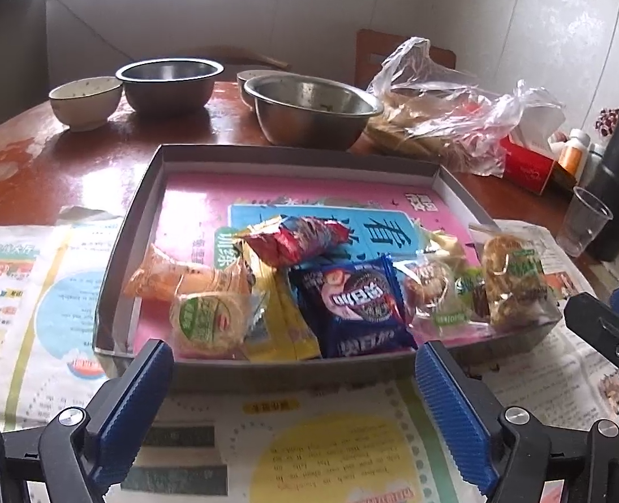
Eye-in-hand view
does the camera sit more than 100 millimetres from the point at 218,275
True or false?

true

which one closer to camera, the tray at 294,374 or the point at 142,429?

the point at 142,429

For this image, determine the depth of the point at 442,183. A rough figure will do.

365 millimetres

